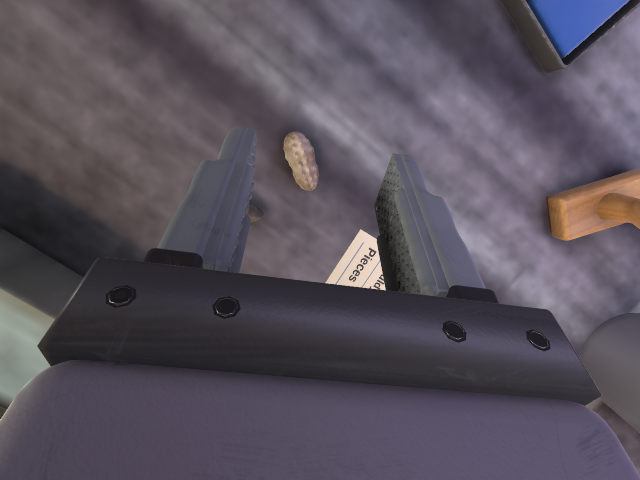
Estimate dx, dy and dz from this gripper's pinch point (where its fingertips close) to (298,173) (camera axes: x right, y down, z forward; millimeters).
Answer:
(-13, -8, 51)

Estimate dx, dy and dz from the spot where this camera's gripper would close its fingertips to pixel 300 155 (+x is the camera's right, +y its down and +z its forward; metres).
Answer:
(-0.011, -0.018, 0.045)

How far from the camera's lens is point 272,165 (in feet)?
0.697

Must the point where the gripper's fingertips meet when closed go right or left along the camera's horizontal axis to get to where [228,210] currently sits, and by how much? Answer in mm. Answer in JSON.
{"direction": "left", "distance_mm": 26}

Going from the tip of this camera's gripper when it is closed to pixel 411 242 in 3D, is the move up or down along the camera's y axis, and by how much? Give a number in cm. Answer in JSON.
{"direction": "down", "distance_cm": 3.1}

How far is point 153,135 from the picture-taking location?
20.3 cm

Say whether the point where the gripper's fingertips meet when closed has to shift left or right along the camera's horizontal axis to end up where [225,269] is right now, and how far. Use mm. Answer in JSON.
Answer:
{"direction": "left", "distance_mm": 23}

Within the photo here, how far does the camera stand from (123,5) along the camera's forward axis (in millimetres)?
186

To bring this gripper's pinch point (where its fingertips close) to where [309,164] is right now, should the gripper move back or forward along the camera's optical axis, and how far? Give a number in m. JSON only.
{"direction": "forward", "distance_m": 0.049}

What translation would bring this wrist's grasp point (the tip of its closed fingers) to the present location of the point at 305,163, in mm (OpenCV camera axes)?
(-8, -14, 48)

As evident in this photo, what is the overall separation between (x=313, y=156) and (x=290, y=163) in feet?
0.046

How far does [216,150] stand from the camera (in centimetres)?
20.8

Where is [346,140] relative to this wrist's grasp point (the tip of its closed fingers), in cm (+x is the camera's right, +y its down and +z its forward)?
(1.6, -3.1, 6.2)

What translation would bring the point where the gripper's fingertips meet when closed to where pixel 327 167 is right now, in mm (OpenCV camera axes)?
(5, -15, 65)

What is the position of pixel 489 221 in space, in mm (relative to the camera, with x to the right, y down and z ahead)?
(114, -12, 233)

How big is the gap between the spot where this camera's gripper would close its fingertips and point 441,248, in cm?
6.9

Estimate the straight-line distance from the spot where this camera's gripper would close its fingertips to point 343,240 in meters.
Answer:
0.085

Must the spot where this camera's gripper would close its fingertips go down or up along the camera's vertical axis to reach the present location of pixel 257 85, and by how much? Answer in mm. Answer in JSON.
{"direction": "up", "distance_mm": 59}

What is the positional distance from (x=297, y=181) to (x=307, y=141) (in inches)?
0.94

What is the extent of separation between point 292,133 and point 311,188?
33 mm
